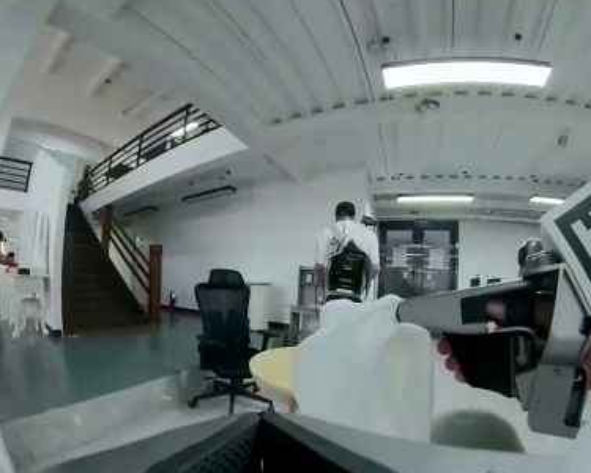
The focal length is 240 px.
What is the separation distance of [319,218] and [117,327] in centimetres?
339.2

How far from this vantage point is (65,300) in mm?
1964

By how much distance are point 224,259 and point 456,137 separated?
3.981m

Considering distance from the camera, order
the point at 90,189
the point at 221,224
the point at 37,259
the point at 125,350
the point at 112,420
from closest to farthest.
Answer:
the point at 112,420 → the point at 125,350 → the point at 37,259 → the point at 221,224 → the point at 90,189

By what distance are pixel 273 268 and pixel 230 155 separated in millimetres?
1845

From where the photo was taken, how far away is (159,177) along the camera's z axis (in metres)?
3.553

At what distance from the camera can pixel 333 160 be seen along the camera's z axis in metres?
3.624

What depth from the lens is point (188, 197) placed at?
4.131m

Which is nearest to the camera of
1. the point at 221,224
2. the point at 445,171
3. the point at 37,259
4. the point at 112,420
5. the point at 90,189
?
the point at 112,420

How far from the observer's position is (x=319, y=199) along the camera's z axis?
3.804m

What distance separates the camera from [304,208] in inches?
152.16

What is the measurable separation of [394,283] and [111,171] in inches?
282.63

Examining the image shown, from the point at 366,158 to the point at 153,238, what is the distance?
4855mm

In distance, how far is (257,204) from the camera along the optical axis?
13.875 feet

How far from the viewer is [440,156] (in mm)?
3243

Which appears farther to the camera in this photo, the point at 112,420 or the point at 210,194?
the point at 210,194

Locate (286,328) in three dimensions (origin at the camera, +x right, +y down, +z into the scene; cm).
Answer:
(-12.0, 141.1, 347.6)

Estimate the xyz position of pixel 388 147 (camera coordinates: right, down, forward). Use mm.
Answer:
(1239, -1207, 3188)

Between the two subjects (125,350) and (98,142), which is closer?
(125,350)

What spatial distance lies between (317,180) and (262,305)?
212.9 cm

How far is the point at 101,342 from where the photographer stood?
185.7cm

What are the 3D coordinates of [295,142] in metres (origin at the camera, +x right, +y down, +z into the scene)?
(0.020, -1.223, 3.138)

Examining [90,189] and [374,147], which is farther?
[90,189]
